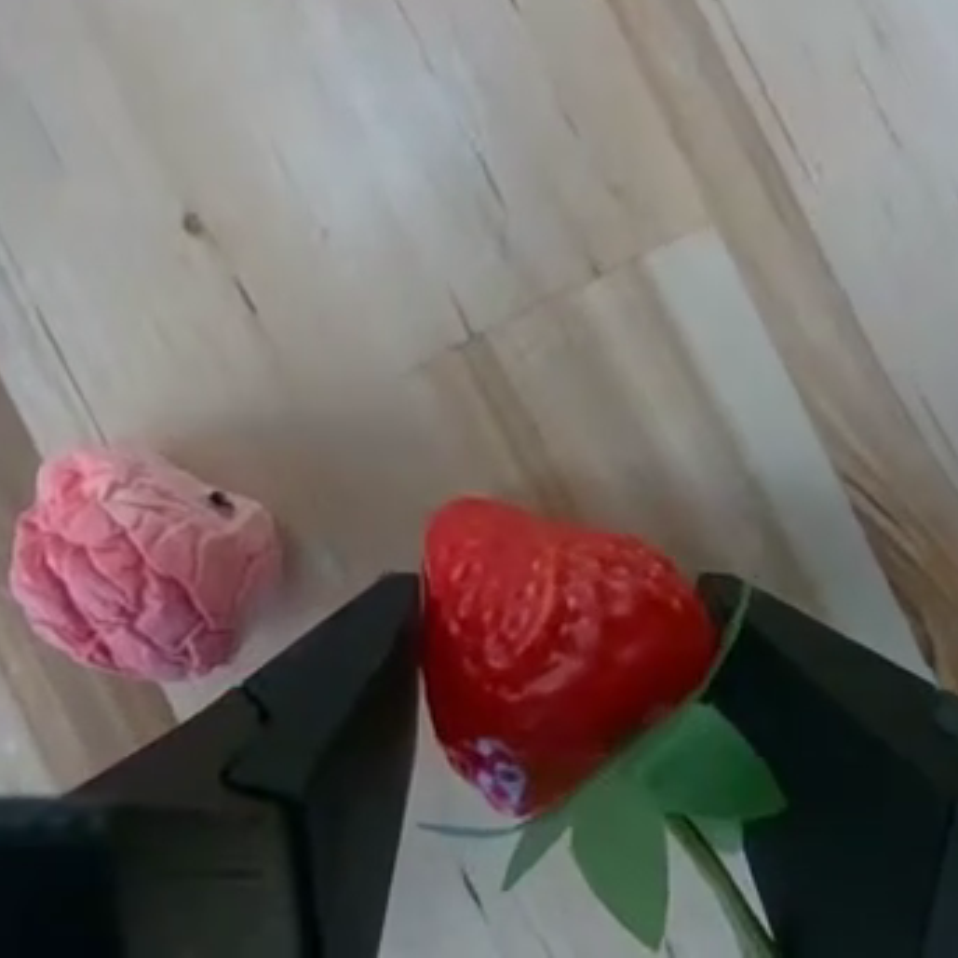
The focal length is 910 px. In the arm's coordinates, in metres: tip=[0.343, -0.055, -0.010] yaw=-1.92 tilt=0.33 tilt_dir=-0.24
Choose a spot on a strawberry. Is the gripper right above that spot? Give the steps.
Strawberry: pixel (546, 649)
Going straight down, the gripper lands at: (576, 621)
Offset right in the image ≈ -0.004 m
Offset up in the image ≈ 0.002 m
Image right, in the arm's axes = (cos(yaw), sin(yaw)) = (cos(-1.92), sin(-1.92)) = (-0.342, -0.940)
Image up, in the arm's axes = (-sin(yaw), cos(yaw)) = (0.940, -0.342)
Move = offset right × image right + offset up × image up = -0.004 × (-0.342, -0.940) + 0.002 × (0.940, -0.342) = (0.003, 0.003) m
New position = tip + move = (0.343, -0.055) + (0.003, 0.003) = (0.346, -0.052) m
Distance to move = √(0.003² + 0.003²) = 0.004 m
Lined up (within 0.02 m)? 0.004 < 0.02, so yes
